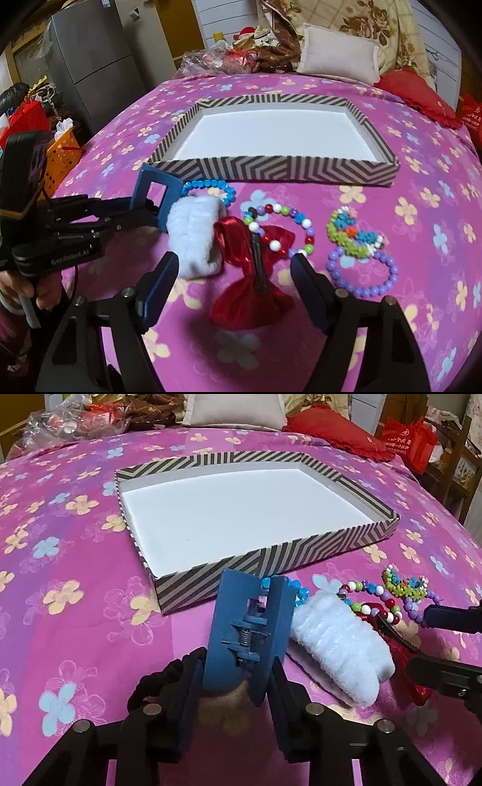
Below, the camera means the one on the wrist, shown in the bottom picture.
1. Quick one: depth of the striped shallow box at (274, 563) in inches?
~8 inches
2. Quick one: depth of the surface at (235, 452) in inches?
~13 inches
3. Quick one: depth of the surface at (237, 479) in inches?
~13 inches
4. Quick one: depth of the surface at (361, 653) in inches?
~5 inches
5. Quick one: depth of the surface at (237, 740) in inches?
~5 inches
6. Quick one: depth of the surface at (200, 535) in inches?
~9 inches
